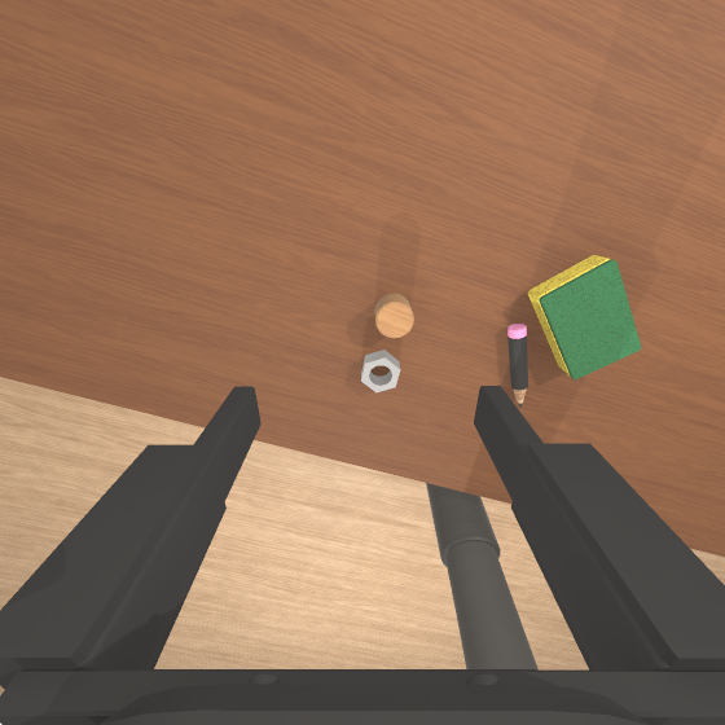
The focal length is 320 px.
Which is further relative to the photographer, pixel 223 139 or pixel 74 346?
pixel 74 346

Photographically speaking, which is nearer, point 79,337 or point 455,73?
point 455,73

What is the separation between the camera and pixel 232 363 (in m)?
0.364

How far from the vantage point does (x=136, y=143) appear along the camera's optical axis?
27.0 cm

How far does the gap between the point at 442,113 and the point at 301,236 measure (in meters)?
0.153

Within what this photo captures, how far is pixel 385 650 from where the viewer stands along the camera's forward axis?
206.2 cm

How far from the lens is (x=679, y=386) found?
36.8 cm

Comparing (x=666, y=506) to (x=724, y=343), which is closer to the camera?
(x=724, y=343)

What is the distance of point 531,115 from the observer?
0.842 feet

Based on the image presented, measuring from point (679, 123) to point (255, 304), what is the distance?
1.295ft

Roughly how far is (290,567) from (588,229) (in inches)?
75.03

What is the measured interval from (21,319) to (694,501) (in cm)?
87.6

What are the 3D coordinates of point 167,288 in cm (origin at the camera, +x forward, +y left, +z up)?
(32.6, 19.8, 7.6)

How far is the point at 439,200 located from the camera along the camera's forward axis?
11.23 inches

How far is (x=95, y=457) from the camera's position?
133.7 cm

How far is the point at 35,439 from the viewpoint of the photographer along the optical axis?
1297 millimetres

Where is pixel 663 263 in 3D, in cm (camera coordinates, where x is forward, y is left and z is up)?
(30.7, -28.7, 9.5)
